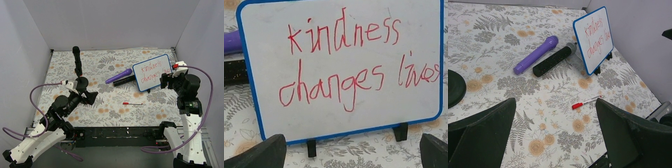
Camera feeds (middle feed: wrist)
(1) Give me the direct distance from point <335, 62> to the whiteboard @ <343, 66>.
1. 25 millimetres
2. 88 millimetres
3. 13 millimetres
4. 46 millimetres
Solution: 3
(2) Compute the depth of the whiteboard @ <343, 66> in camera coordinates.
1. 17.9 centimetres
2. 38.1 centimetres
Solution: 2
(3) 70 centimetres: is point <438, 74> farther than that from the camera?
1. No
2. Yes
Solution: 1
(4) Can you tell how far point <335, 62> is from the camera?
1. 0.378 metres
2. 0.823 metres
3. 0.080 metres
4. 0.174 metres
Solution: 1
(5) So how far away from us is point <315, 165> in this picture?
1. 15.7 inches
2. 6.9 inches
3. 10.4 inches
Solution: 1
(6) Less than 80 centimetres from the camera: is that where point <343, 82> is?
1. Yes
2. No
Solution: 1
